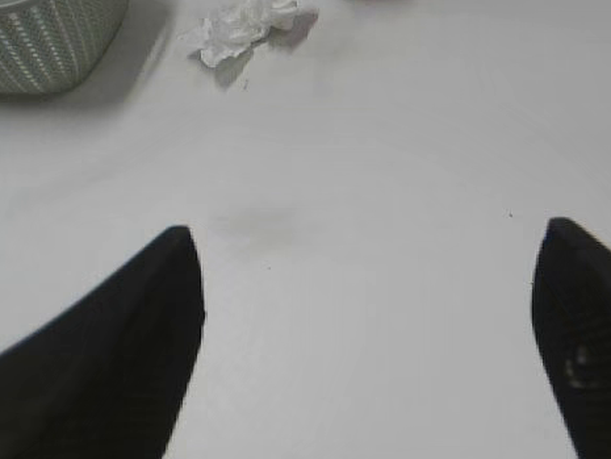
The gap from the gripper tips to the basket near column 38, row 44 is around 346 mm.
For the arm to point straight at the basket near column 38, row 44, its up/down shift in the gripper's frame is 35 mm down.
